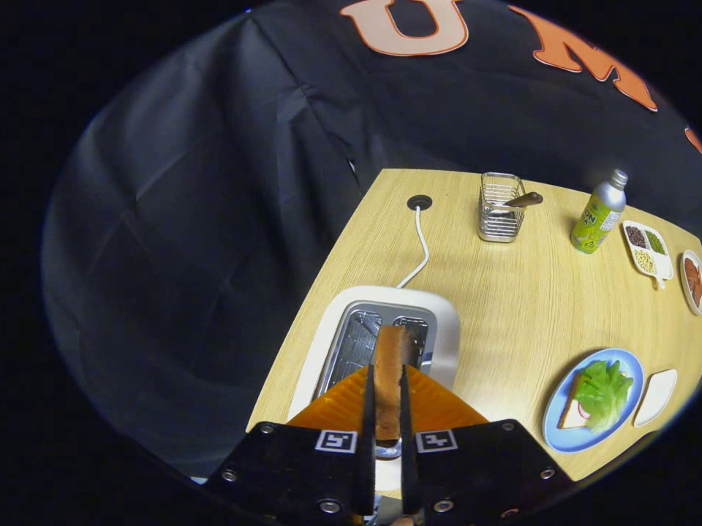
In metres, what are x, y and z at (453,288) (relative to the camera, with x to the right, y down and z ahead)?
(0.163, 0.046, 0.360)

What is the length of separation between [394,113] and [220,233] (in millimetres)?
651

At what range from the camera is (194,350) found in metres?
0.523

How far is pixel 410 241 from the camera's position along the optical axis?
44.7cm

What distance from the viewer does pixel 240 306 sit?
66.9 centimetres

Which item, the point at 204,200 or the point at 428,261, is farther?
the point at 204,200

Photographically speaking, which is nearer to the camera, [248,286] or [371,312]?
[371,312]

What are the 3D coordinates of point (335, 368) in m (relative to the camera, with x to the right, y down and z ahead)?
(-0.017, 0.105, 0.191)

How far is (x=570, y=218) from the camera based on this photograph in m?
0.340

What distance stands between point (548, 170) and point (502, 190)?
307 millimetres

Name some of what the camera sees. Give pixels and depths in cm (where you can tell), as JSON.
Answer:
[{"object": "small white tray", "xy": [656, 397]}, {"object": "green bottle", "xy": [598, 219]}, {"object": "blue plate", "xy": [627, 365]}, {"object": "bread slice", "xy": [572, 415]}, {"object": "wire basket", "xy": [501, 208]}, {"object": "grommet", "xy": [419, 202], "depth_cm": 49.9}]

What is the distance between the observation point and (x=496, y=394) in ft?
0.757

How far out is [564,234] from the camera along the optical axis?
12.85 inches

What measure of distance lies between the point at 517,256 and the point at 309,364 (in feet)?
1.243

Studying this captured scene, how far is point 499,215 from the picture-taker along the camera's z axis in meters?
0.330

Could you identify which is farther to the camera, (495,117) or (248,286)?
(248,286)

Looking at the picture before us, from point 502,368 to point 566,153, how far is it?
0.609 metres

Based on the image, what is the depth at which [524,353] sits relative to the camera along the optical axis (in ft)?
0.817
